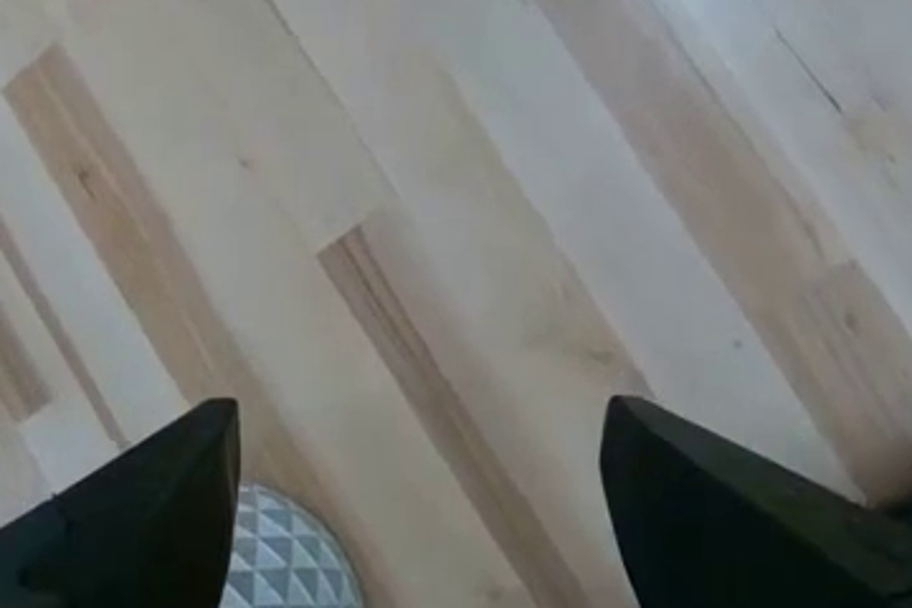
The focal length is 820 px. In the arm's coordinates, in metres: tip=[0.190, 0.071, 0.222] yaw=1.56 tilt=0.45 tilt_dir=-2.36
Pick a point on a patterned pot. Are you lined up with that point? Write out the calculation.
Patterned pot: at (277, 591)
Where the gripper would land: (567, 316)
Offset right in the image ≈ -0.093 m
Offset up in the image ≈ -0.096 m
Image right, in the arm's axes = (cos(yaw), sin(yaw)) = (cos(1.56), sin(1.56)) = (0.011, 1.000)
Image up, in the arm's axes = (-sin(yaw), cos(yaw)) = (-1.000, 0.011)
Move = offset right · image right + offset up · image up = -0.093 · (0.011, 1.000) + (-0.096) · (-1.000, 0.011) = (0.095, -0.094) m
Target = tip + move = (0.190, 0.071) + (0.095, -0.094) = (0.285, -0.023) m
Distance to move = √(0.095² + (-0.094)²) = 0.134 m
Lined up (within 0.02 m)? 0.134 ≥ 0.02, so no
